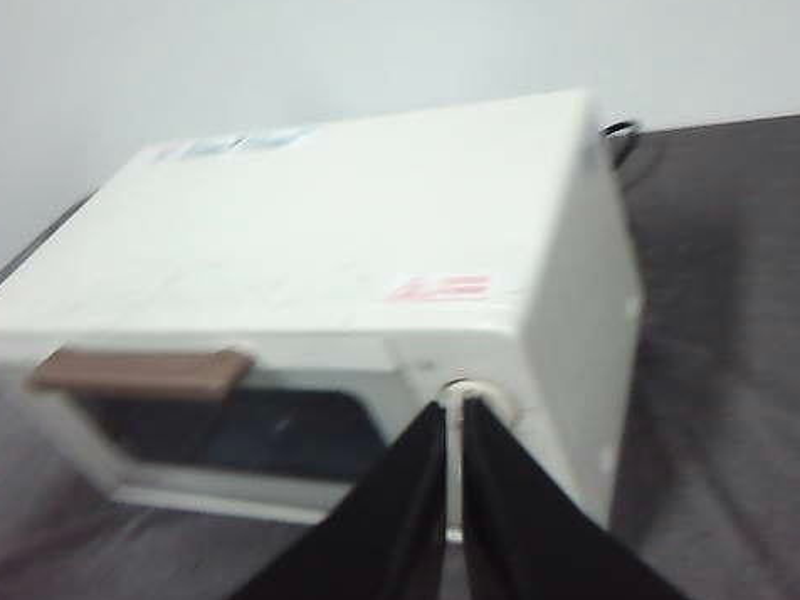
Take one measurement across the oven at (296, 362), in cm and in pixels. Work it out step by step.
Physical size ~ 26.2 cm
Edges: (296, 521), (298, 128)
Apparent size = sqrt((298 - 296)**2 + (521 - 128)**2) = 393 px
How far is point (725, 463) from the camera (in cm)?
46.0
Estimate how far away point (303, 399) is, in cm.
39.8
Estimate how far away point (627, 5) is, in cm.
69.9
